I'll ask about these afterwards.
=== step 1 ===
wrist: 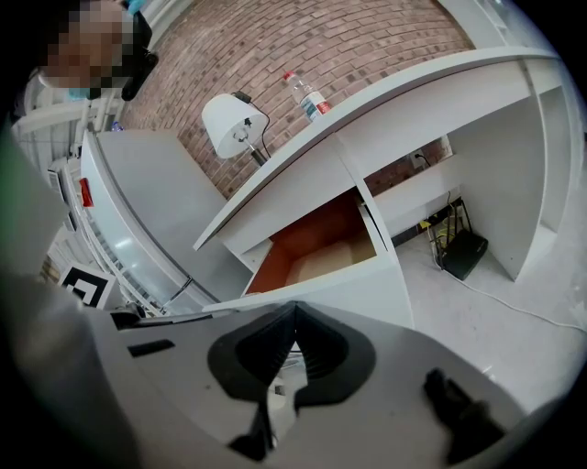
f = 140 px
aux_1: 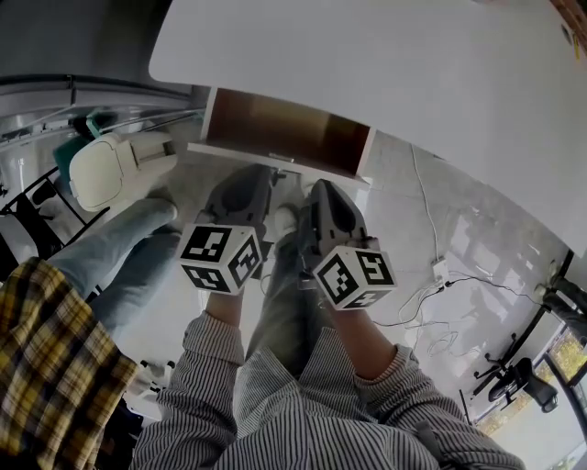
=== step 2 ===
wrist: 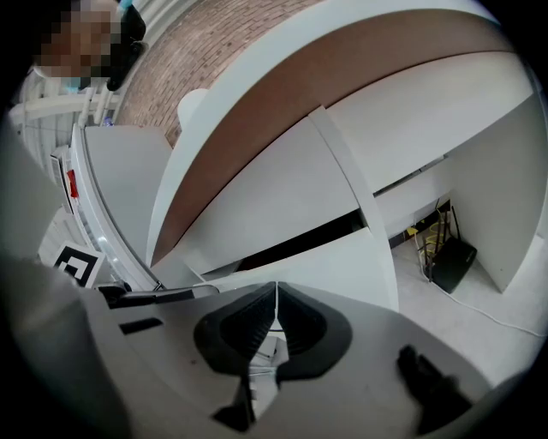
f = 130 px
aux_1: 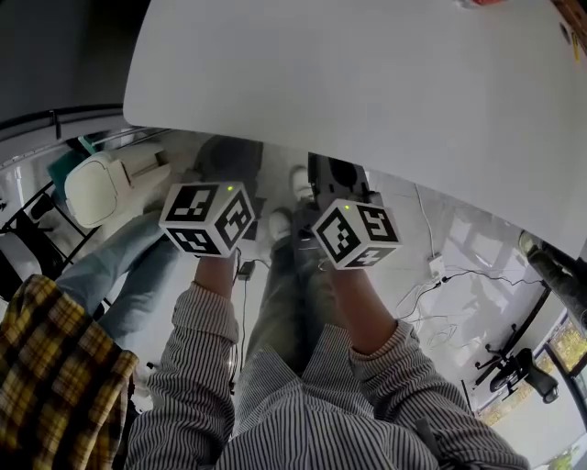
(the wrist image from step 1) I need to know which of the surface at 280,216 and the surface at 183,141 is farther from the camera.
The surface at 183,141.
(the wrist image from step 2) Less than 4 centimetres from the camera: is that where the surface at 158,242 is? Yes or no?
No.
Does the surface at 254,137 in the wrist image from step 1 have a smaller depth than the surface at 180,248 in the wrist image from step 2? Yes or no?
No.
